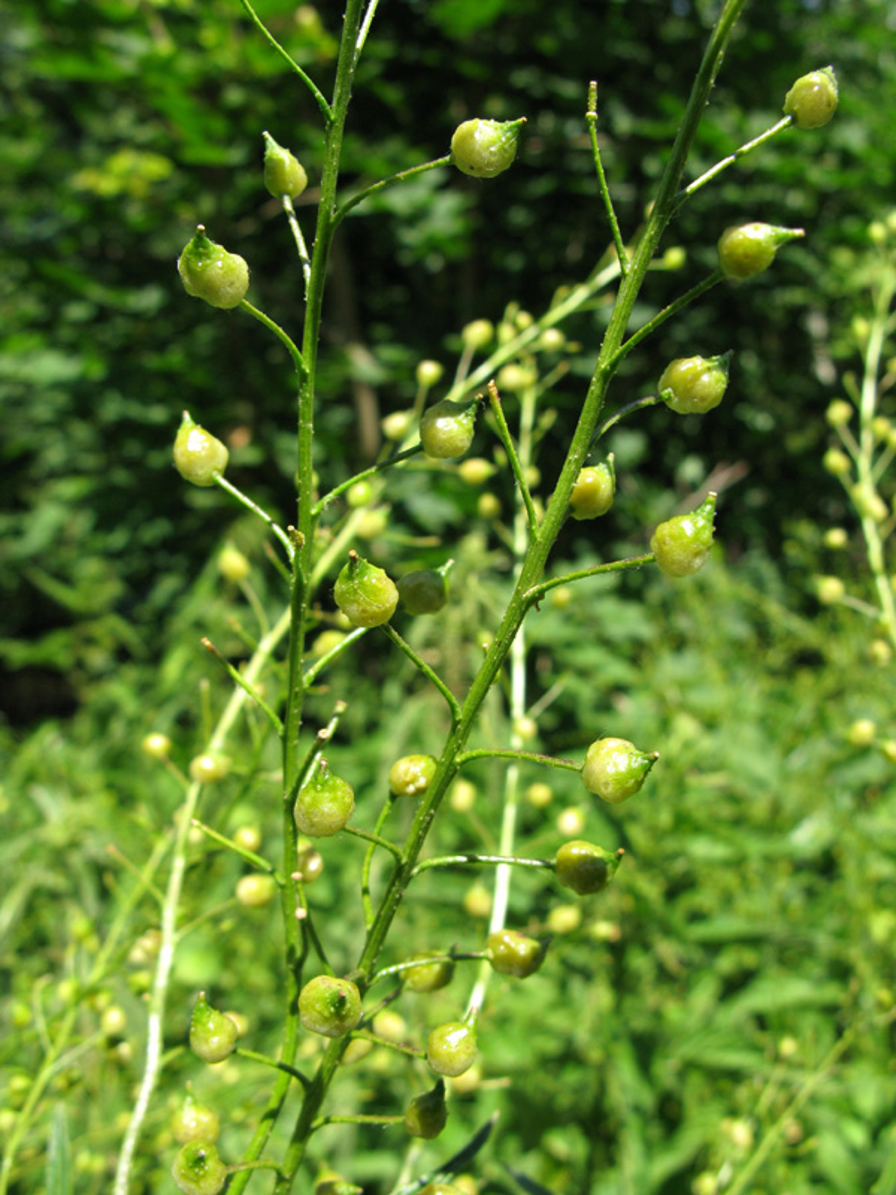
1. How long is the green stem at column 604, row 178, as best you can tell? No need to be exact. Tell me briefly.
Maybe 2 centimetres.
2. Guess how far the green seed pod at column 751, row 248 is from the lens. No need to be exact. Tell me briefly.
About 12 centimetres.
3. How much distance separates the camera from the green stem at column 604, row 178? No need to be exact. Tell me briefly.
12 centimetres, roughly.
